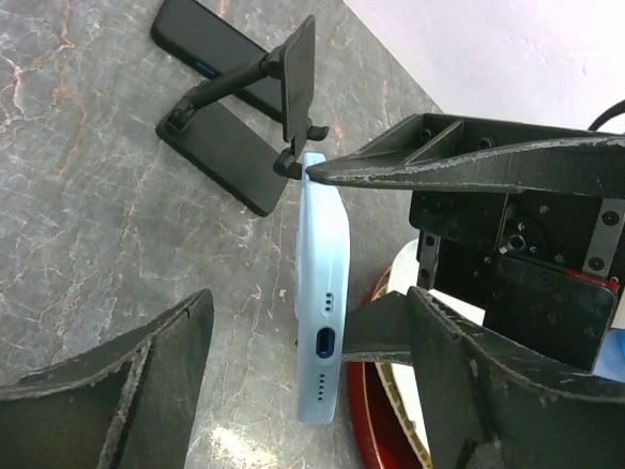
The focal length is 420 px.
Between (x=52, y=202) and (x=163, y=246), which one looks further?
(x=163, y=246)

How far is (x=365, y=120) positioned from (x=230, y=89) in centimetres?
26.5

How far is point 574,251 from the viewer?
18.5 cm

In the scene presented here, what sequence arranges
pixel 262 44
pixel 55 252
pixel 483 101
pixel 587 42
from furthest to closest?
pixel 483 101 > pixel 587 42 > pixel 262 44 > pixel 55 252

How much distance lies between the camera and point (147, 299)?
27.0 centimetres

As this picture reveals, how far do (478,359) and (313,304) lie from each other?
0.163 feet

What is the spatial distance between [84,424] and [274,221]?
311 millimetres

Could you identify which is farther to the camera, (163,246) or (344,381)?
(344,381)

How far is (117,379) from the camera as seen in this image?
0.236 ft

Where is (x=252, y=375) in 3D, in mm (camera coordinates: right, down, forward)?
(-43, 100, 296)

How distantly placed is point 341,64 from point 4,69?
0.391 metres

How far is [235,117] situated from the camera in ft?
1.246

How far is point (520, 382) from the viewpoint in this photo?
0.066 meters

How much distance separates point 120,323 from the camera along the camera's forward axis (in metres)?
0.254

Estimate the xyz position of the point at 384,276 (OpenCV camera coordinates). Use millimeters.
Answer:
(64, 38, 372)

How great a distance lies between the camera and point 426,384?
4.45 inches

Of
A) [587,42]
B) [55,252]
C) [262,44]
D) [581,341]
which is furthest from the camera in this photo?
[587,42]

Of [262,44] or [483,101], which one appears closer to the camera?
[262,44]

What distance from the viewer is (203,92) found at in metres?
0.320

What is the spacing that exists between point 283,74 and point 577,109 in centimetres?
64.2

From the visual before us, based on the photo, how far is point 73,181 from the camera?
0.888 ft

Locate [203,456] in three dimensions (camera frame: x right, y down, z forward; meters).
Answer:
(-0.067, 0.136, 0.253)

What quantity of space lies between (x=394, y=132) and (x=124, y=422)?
6.29 inches
